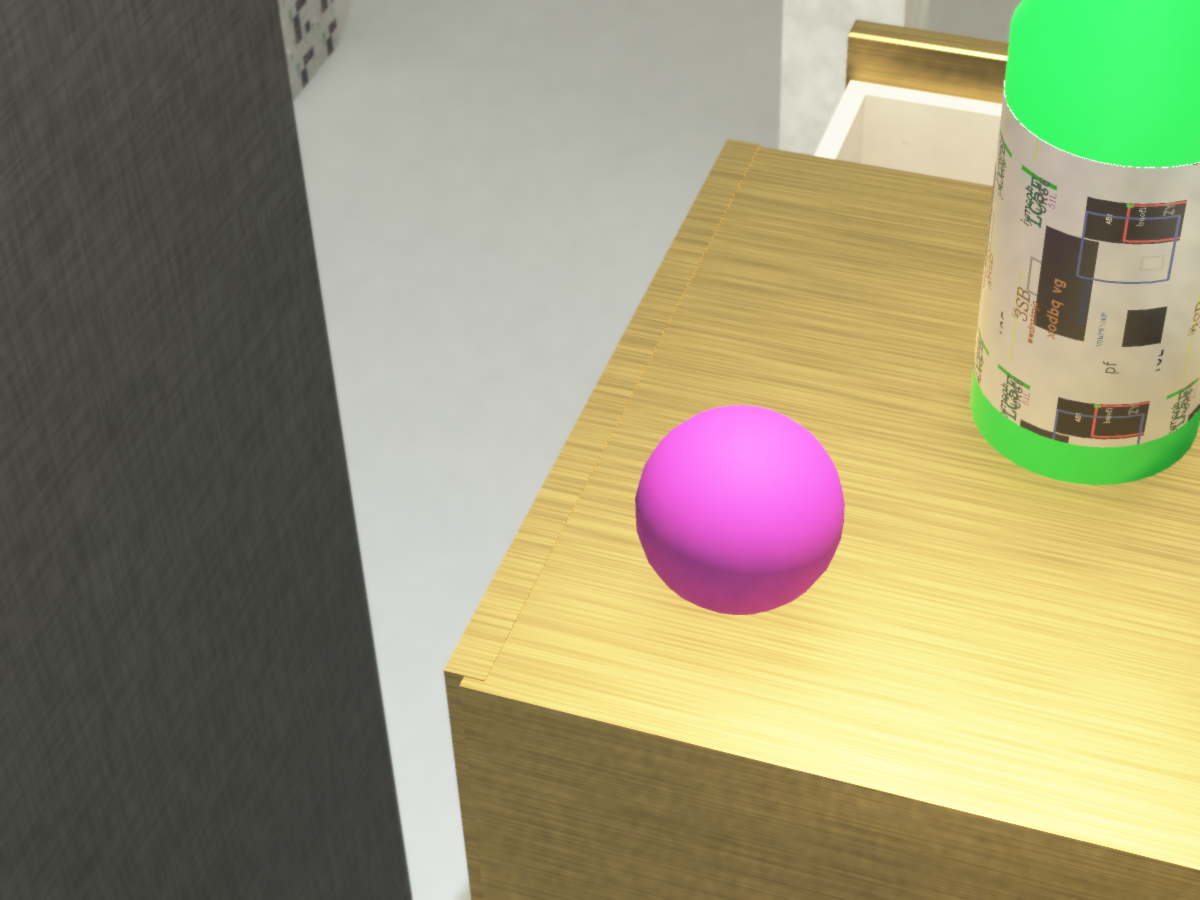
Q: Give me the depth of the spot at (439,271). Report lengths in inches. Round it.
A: 109
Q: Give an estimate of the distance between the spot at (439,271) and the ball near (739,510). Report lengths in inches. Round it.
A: 88
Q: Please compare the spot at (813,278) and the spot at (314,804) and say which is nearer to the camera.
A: spot at (813,278)
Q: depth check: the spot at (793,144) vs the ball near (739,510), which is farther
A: spot at (793,144)
